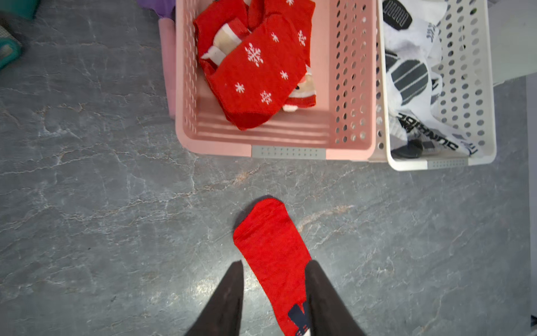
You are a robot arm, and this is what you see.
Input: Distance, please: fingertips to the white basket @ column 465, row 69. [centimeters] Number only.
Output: 42.9
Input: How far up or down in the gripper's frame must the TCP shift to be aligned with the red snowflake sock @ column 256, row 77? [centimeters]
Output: 7.4 up
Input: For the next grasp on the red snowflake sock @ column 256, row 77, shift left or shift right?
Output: left
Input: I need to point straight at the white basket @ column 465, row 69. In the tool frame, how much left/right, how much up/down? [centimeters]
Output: 31.7 right, then 8.1 up
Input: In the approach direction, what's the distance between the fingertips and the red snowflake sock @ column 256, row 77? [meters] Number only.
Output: 0.187
